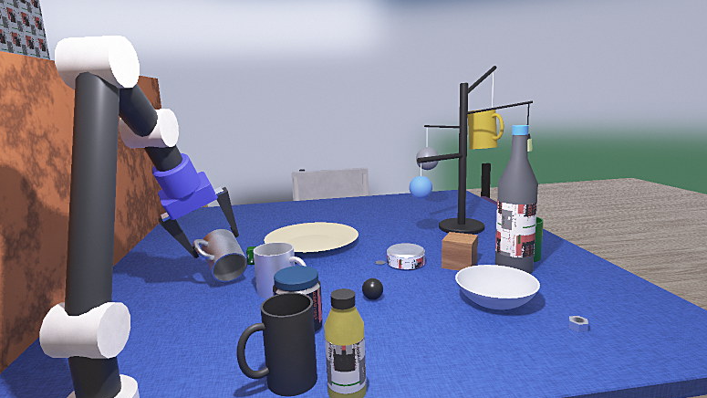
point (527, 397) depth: 52.8 centimeters
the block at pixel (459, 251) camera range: 90.1 centimeters
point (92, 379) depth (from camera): 47.9 centimeters
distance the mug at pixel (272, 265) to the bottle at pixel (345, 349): 32.5 centimeters
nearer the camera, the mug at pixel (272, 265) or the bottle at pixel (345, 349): the bottle
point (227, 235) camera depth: 88.8 centimeters
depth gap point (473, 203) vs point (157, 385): 89.5 centimeters
